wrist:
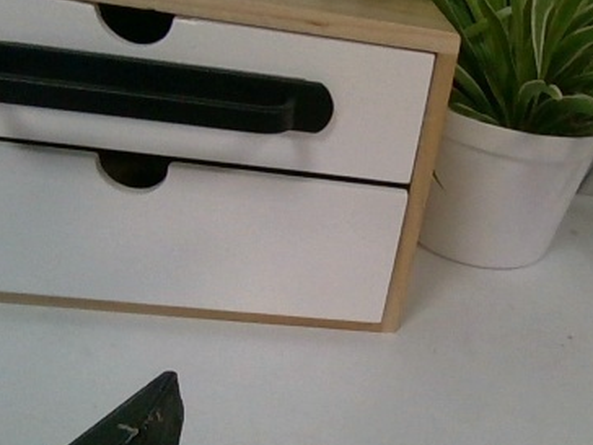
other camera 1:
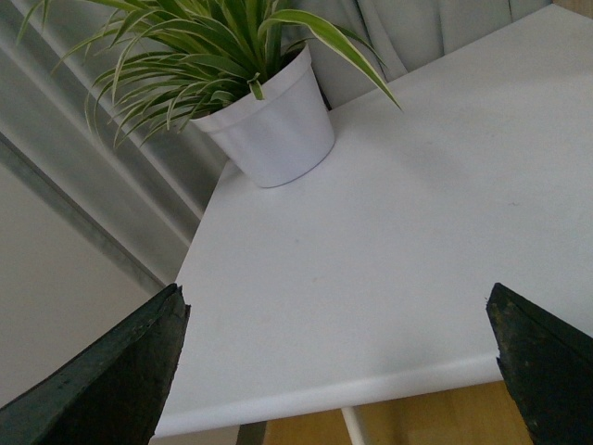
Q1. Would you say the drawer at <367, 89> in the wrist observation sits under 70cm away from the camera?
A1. Yes

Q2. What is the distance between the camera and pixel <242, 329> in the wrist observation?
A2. 44.0cm

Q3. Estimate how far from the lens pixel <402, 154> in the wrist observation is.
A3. 38.1cm

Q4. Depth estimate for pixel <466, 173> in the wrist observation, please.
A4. 49.5cm

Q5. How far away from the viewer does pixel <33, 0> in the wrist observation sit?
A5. 34.4cm

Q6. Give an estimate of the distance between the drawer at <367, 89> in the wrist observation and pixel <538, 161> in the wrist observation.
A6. 18.4cm

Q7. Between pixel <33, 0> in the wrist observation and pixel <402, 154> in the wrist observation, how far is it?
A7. 20.8cm

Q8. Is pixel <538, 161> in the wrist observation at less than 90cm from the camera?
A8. Yes

